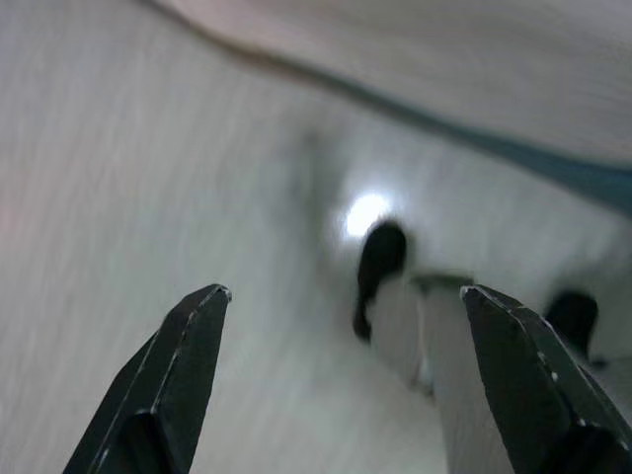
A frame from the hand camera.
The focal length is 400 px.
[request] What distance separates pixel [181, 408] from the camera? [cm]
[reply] 7.6 cm
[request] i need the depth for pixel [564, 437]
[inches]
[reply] 2.7 in
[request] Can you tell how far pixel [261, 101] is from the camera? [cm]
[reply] 60.2 cm
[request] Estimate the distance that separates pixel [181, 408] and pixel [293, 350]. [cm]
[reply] 57.7 cm
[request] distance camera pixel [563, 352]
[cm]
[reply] 8.1 cm
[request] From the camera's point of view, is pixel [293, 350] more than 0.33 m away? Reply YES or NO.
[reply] YES
